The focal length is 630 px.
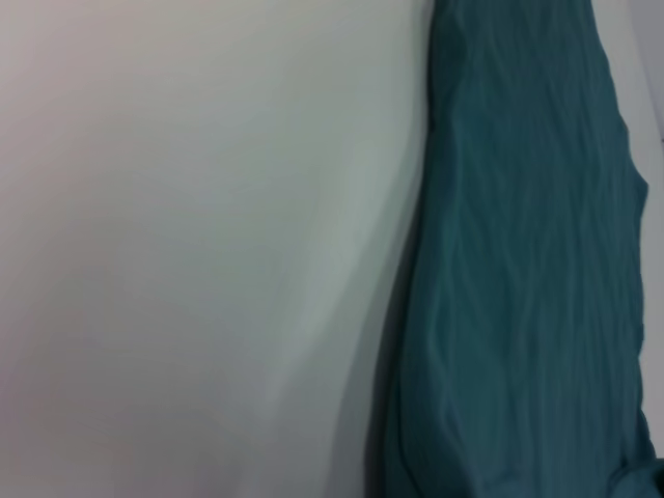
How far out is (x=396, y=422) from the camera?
231 mm

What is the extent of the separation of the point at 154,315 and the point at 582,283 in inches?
16.62

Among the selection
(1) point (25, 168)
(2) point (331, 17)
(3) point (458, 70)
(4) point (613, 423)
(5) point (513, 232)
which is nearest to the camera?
(1) point (25, 168)

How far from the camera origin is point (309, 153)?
206 millimetres

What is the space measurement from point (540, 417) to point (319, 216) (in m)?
0.227

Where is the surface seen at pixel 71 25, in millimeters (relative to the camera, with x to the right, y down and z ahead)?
(-54, -49, 137)

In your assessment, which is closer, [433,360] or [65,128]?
[65,128]

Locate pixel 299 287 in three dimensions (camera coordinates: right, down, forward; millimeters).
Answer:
(-8, 11, 194)

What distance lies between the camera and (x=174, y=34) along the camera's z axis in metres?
0.162

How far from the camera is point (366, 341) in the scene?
22.3cm

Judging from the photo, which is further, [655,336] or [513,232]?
[655,336]

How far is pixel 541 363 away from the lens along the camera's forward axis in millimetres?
378

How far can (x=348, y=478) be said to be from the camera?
0.204m

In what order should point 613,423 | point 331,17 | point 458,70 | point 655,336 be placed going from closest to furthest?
1. point 331,17
2. point 458,70
3. point 613,423
4. point 655,336

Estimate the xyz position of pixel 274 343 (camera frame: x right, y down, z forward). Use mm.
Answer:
(-15, 26, 181)

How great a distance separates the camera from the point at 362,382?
0.218 meters

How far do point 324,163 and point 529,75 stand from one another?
282 millimetres

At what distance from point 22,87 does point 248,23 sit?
80 millimetres

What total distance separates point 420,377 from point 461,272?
0.071 metres

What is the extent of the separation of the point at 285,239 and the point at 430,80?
145 millimetres

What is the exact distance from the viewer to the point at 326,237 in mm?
209

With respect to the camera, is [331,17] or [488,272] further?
[488,272]

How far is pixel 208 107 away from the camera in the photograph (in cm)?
16.9
